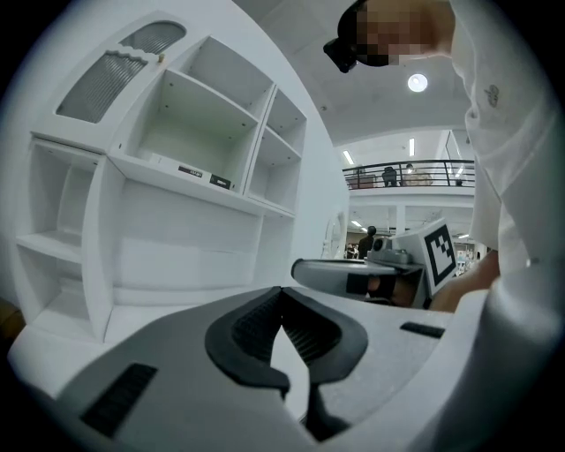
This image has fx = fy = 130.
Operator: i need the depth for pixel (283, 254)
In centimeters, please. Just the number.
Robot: 63.3
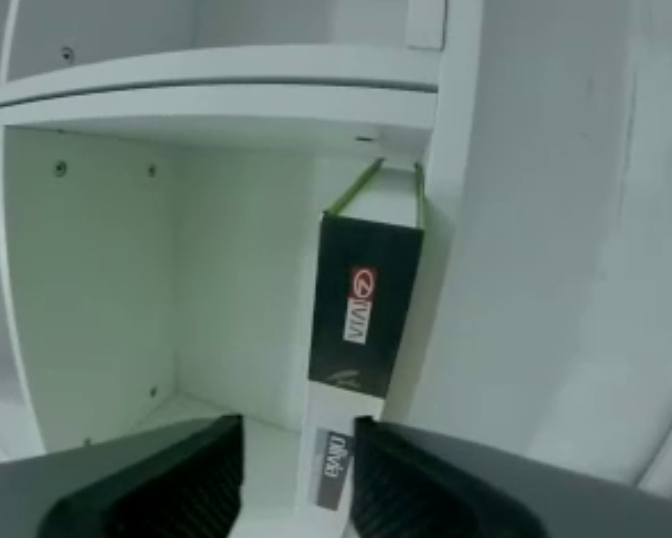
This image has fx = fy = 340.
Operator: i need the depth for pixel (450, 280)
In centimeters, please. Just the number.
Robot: 38.2
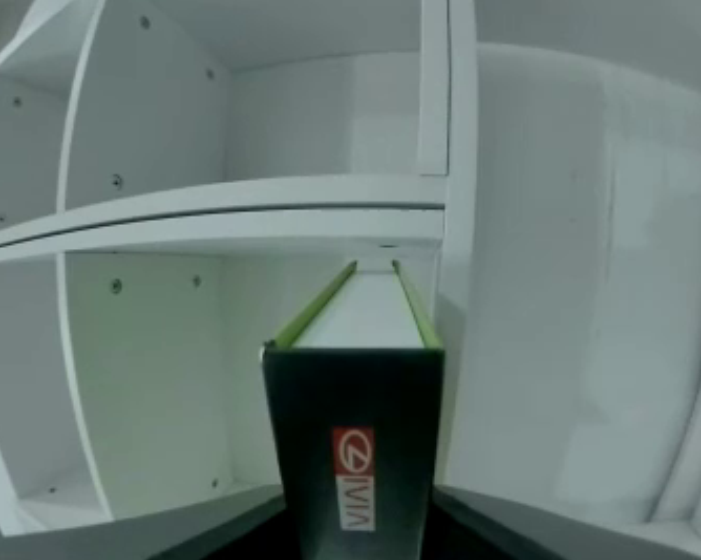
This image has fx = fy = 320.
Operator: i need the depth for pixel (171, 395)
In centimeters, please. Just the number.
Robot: 35.0
